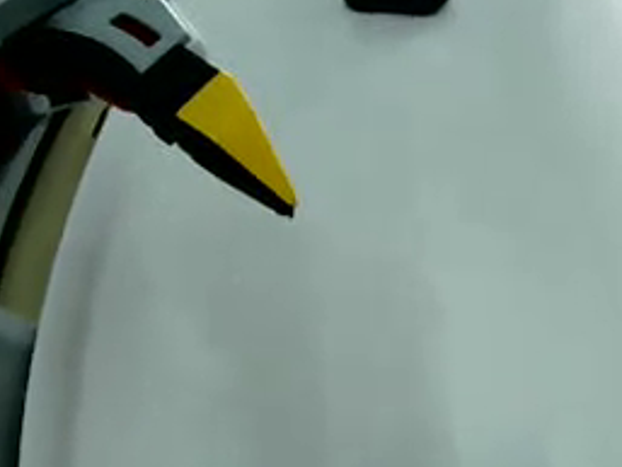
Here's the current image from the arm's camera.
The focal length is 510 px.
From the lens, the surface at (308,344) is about 0.254 m away.
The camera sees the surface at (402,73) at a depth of 0.373 m.
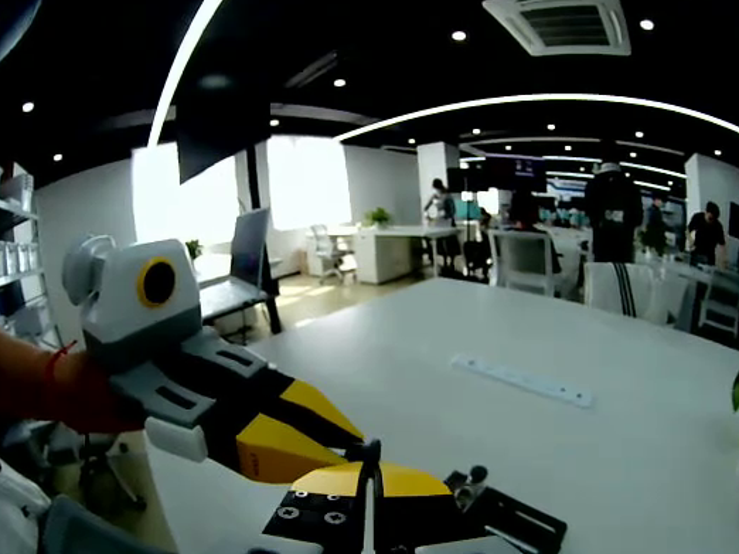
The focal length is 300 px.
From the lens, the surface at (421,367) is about 0.576 m away.
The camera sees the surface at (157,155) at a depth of 3.150 m.
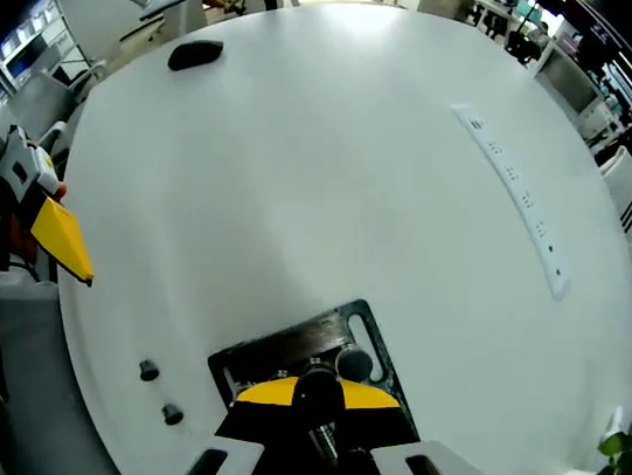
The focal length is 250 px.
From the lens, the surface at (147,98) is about 0.268 m away.
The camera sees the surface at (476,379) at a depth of 0.172 m.
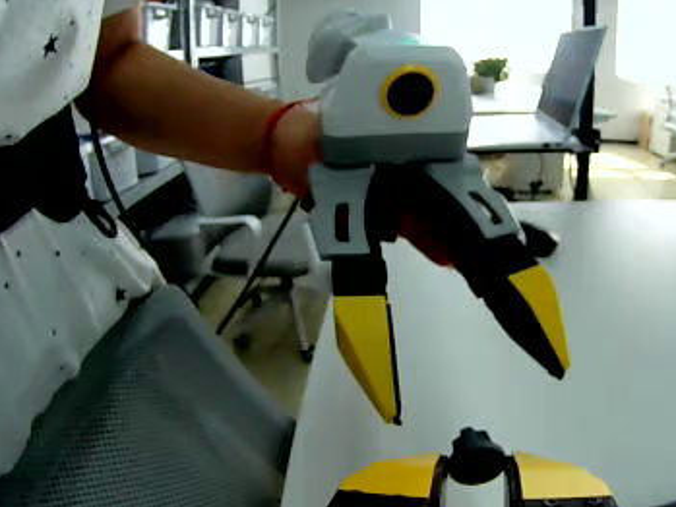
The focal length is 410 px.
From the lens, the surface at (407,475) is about 0.088 m away.
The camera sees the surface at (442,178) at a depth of 0.206 m.
